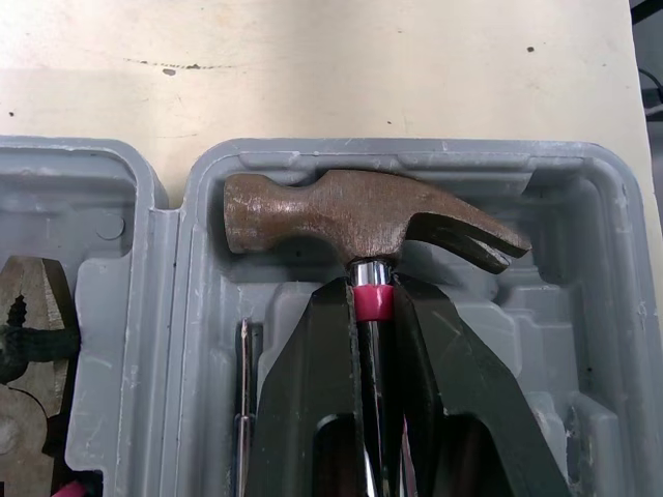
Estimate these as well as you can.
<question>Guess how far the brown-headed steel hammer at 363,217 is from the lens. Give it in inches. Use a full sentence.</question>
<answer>The z-distance from the camera to the brown-headed steel hammer at 363,217 is 4 in.</answer>
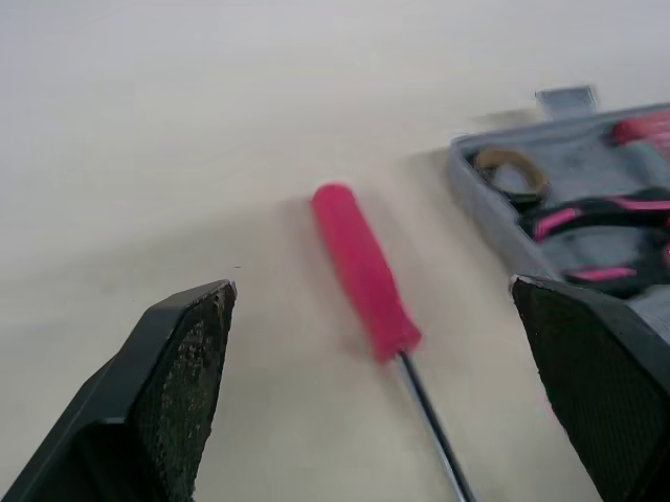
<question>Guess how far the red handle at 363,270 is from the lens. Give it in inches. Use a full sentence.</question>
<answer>The z-distance from the camera to the red handle at 363,270 is 7 in.</answer>
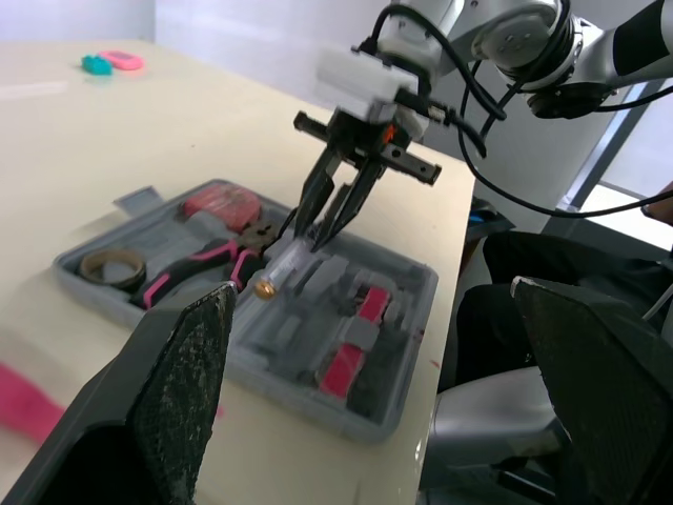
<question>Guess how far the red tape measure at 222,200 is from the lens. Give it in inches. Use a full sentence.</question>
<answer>The z-distance from the camera to the red tape measure at 222,200 is 15 in.</answer>
